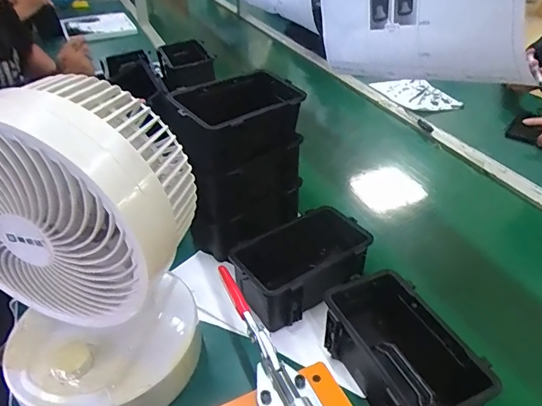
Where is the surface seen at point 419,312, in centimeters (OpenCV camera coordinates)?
(16.4, 12.2, 48.7)

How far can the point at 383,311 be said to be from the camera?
56.9 centimetres

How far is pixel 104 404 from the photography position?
0.429 metres

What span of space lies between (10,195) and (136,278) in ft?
0.394

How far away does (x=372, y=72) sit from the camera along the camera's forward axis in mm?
478

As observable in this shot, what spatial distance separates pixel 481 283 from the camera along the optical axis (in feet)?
2.078

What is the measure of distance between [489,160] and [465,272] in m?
0.360

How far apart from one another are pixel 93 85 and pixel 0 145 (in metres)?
0.098

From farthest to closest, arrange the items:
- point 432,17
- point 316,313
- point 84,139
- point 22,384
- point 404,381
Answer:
point 316,313
point 404,381
point 22,384
point 432,17
point 84,139

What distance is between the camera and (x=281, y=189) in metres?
0.656

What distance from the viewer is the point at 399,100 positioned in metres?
1.209

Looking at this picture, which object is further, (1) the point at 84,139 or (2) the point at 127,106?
(2) the point at 127,106

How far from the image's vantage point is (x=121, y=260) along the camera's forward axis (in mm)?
366

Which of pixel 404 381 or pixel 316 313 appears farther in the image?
pixel 316 313

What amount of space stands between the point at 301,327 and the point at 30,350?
0.309 metres

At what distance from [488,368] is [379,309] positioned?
162 mm

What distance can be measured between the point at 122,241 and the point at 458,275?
0.506 m

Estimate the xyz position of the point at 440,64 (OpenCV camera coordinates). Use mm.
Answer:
(152, -124, 393)

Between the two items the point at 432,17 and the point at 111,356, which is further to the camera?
the point at 111,356

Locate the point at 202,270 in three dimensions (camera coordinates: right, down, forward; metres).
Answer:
(-0.100, 0.098, 0.638)

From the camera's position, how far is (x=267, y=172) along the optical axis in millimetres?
615

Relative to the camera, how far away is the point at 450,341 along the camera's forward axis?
1.489ft

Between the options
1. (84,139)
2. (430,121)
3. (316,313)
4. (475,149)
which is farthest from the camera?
(430,121)
